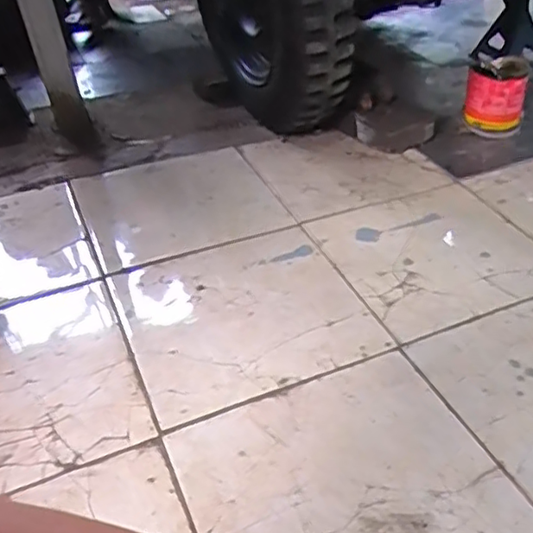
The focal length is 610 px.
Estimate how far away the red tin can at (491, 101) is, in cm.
156.2
